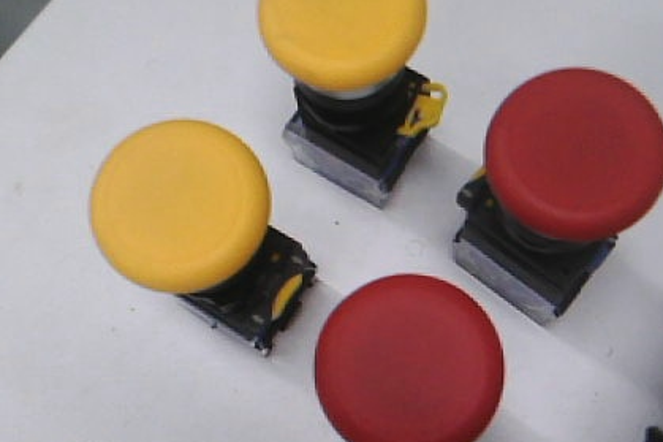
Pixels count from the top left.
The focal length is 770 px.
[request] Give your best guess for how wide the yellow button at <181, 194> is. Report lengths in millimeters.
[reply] 38 millimeters
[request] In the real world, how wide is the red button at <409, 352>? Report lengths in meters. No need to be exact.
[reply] 0.04 meters
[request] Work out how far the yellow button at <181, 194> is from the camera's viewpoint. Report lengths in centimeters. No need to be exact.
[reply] 16 centimeters
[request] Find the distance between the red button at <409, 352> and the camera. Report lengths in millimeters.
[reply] 154 millimeters
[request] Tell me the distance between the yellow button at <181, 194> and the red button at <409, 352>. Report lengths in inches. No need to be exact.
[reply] 2 inches
